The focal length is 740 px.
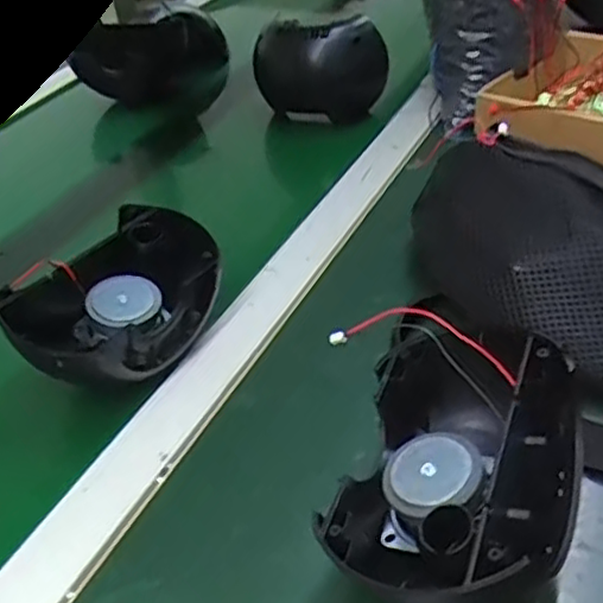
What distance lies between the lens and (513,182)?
458mm

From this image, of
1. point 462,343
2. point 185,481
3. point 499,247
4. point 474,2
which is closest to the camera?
point 462,343

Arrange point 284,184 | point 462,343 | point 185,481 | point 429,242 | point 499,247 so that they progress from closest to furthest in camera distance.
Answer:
point 462,343
point 185,481
point 499,247
point 429,242
point 284,184

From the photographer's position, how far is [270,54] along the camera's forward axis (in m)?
0.69

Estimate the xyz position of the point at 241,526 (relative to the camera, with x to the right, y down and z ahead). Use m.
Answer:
(-0.030, 0.112, 0.362)

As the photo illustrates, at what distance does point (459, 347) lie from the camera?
34.8cm

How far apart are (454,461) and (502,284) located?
14.8cm

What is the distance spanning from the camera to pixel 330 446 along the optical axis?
1.315 feet

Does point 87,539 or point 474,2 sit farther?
point 474,2

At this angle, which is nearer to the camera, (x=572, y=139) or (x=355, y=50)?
(x=572, y=139)

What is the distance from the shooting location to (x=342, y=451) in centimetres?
39.7

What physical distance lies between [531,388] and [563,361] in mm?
18

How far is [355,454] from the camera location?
1.287 feet

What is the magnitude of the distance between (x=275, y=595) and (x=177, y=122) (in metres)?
0.62

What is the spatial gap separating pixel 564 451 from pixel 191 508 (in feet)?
0.60

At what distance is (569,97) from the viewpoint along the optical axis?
62.1 centimetres

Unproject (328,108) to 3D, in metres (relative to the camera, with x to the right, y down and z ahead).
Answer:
(0.025, -0.182, 0.702)

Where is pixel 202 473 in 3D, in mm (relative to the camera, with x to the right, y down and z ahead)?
(-53, 92, 391)

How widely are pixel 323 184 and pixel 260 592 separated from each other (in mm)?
490

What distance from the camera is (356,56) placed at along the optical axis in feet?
2.24

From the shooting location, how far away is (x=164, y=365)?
0.44 metres

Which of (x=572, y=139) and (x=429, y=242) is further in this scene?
(x=572, y=139)

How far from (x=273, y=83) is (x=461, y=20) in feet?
0.60
